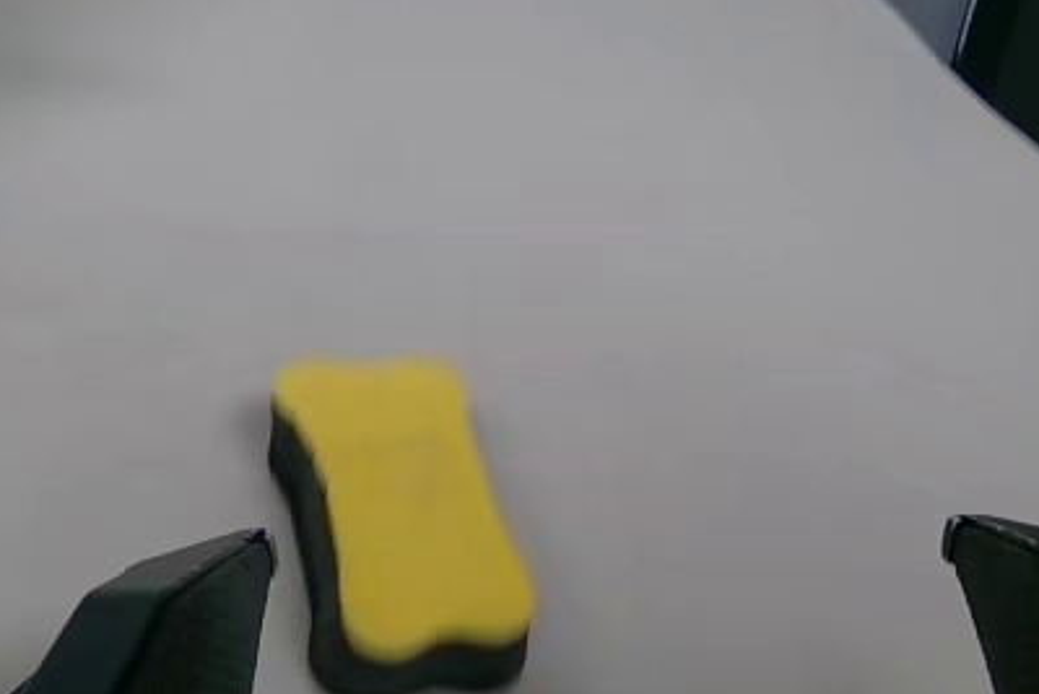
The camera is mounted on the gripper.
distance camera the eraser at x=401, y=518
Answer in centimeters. 17.3 centimeters
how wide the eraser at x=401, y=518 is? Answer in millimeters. 35 millimeters
